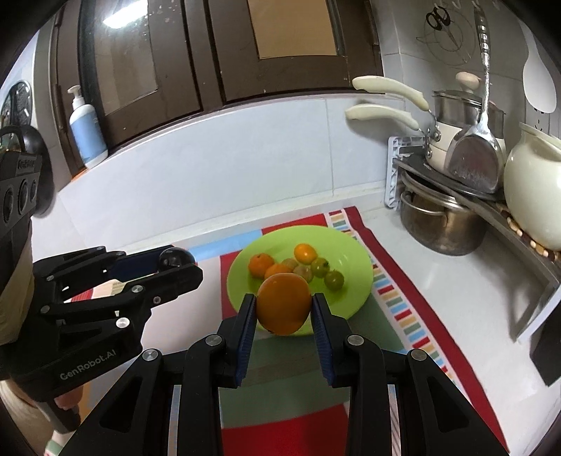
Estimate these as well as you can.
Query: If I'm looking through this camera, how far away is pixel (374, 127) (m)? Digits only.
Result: 0.356
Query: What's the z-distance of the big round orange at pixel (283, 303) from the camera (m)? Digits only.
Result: 0.108
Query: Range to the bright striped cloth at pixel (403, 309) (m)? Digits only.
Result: 0.252
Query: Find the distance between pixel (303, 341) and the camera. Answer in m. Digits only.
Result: 0.246
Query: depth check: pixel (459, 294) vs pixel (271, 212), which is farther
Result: pixel (271, 212)
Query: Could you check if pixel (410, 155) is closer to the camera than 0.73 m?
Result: Yes.
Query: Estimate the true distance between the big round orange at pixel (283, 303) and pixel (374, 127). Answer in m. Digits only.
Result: 0.399
